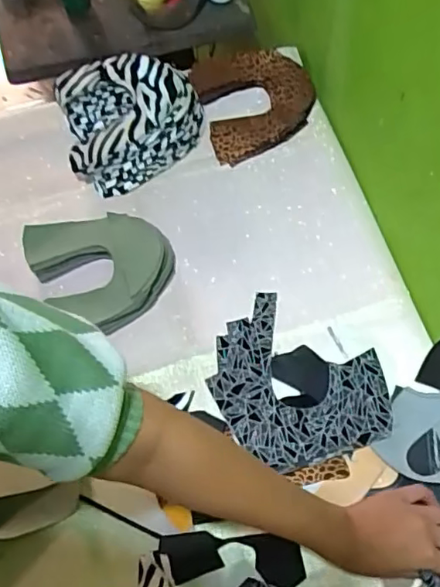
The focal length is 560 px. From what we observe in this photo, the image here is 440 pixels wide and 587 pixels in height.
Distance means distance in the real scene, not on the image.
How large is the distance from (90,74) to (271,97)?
0.803 feet

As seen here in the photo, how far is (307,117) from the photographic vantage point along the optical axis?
0.78m

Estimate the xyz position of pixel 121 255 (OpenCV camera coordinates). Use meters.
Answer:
(-0.117, -0.045, 0.675)

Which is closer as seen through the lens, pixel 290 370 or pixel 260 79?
pixel 290 370

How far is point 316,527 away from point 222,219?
40.7 centimetres

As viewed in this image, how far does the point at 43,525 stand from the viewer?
57.2 centimetres

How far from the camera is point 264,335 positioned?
0.66 meters

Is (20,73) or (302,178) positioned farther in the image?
(20,73)

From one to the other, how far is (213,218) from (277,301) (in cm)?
14.2

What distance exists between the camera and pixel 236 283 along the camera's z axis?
686 mm

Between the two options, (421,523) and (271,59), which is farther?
(271,59)

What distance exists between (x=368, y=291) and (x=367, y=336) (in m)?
0.06

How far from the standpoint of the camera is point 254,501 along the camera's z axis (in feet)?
1.35

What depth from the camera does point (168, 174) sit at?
762 mm

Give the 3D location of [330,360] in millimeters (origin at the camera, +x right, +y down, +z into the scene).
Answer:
(127, 77, 643)

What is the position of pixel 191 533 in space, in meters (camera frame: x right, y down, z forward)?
(-0.029, 0.241, 0.557)

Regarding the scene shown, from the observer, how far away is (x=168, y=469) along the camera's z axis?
387 millimetres

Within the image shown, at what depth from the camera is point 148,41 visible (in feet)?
2.87

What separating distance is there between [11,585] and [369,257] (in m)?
0.54

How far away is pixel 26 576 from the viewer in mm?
551

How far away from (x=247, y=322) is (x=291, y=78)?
35.5 centimetres

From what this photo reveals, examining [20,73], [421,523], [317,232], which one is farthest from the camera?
[20,73]

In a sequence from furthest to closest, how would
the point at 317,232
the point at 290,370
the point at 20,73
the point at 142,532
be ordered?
the point at 20,73, the point at 317,232, the point at 290,370, the point at 142,532
